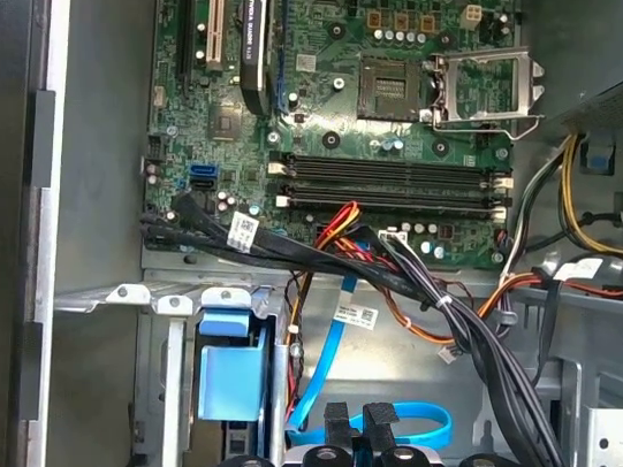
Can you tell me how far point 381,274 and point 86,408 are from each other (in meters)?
0.168

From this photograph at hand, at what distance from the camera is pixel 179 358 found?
0.541ft

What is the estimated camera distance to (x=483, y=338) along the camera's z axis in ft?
0.766

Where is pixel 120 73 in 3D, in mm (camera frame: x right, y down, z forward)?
(-104, -87, 253)

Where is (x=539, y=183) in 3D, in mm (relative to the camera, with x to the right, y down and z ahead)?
(155, -34, 305)

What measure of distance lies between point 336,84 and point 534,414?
23.0 centimetres

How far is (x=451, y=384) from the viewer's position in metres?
0.321

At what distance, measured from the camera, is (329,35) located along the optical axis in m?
0.312

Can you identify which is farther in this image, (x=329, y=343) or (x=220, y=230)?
(x=329, y=343)

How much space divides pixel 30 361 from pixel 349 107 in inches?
9.31

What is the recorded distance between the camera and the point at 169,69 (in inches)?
12.12

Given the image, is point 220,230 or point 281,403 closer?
point 281,403

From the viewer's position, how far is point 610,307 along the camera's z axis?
195 millimetres

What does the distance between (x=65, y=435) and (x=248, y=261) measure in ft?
0.385

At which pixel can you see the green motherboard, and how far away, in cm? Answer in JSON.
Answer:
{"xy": [355, 117], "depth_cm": 31.1}

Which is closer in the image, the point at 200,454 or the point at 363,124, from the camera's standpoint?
the point at 200,454

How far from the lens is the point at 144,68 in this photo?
296mm

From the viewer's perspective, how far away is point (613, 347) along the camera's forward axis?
0.199 metres
